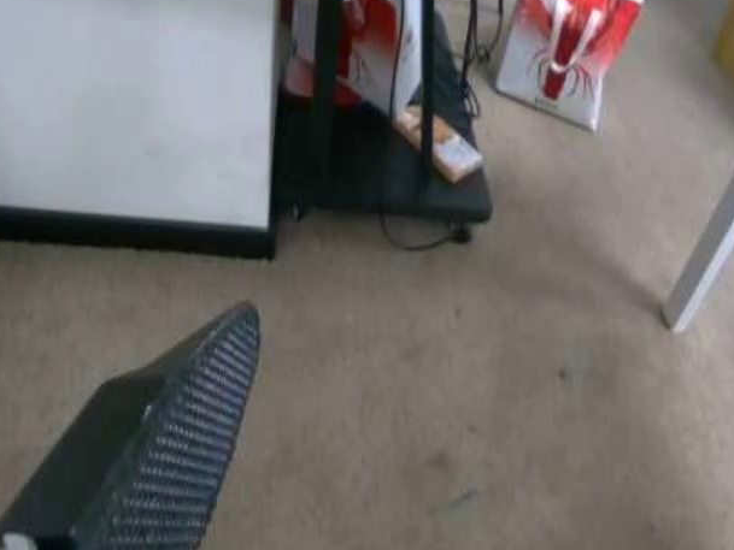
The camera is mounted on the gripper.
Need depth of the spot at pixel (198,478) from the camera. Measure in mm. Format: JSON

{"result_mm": 104}

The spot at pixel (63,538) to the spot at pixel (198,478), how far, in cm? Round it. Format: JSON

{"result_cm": 3}

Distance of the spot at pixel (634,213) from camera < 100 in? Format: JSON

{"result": true}

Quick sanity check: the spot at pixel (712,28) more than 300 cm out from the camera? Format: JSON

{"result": false}

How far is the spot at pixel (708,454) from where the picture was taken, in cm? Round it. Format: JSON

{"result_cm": 94}

